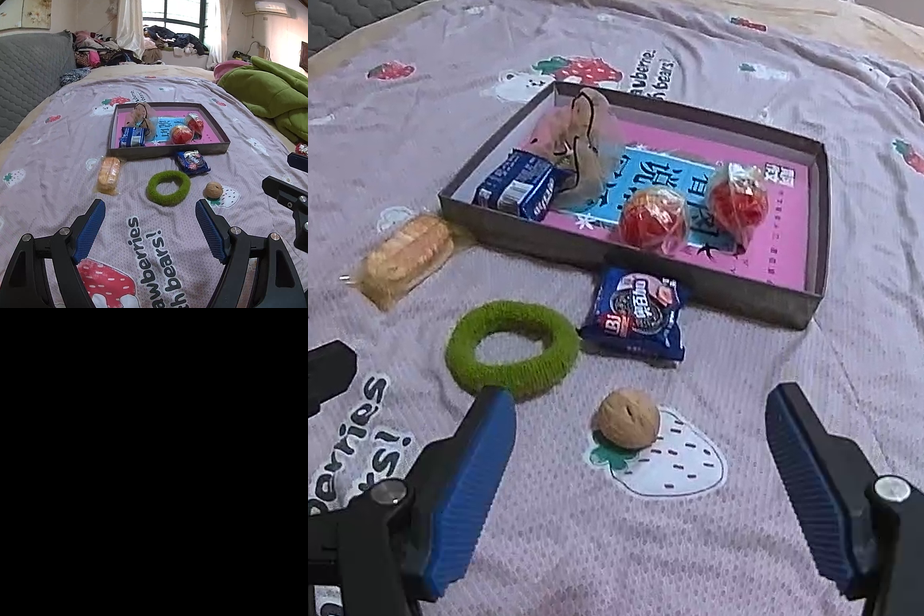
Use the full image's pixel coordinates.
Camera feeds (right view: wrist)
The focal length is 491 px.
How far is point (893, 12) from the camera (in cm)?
219.4
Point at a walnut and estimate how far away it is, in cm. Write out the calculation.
Pixel: (625, 418)
Opposite edges: (597, 409), (660, 429)
Apparent size = √((660 − 597)² + (429 − 409)²) = 66 px
Physical size ≈ 3.5 cm
Depth = focal length × physical size / apparent size = 491 × 3.5 / 66 = 26.0 cm
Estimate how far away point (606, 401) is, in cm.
25.5
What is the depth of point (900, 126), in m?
0.590
